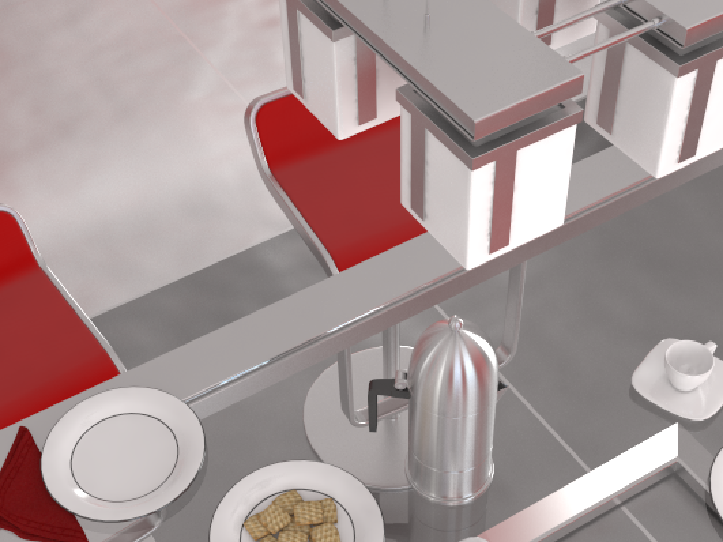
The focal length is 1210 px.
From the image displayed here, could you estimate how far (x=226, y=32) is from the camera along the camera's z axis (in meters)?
3.98

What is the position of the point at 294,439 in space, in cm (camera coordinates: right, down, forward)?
(-9, 22, 158)

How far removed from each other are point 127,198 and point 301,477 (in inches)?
80.3

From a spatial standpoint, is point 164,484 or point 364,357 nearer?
point 164,484

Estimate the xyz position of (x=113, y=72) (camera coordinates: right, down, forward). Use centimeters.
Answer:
(-79, -63, 385)

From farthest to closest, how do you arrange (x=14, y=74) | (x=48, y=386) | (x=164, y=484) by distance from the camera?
(x=14, y=74) → (x=48, y=386) → (x=164, y=484)

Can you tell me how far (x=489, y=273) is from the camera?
5.86 feet

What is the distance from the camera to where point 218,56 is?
12.8 feet

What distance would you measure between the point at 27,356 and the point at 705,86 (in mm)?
1369

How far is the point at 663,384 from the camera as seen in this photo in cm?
162

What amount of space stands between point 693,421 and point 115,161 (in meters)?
2.33

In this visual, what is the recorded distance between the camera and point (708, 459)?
5.07ft

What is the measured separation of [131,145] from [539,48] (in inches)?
110

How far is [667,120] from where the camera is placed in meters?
1.01

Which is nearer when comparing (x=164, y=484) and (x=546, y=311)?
(x=164, y=484)

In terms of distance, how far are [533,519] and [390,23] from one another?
75cm

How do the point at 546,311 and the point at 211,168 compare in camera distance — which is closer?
the point at 546,311

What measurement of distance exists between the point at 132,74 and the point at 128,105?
162 millimetres

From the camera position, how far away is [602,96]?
1074 millimetres

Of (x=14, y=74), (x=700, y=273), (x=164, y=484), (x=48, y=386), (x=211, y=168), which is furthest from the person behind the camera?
(x=14, y=74)

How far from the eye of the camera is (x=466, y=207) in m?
0.94

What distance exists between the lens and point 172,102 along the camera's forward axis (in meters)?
3.73

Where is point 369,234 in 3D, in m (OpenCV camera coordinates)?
(0.01, -0.07, 2.22)
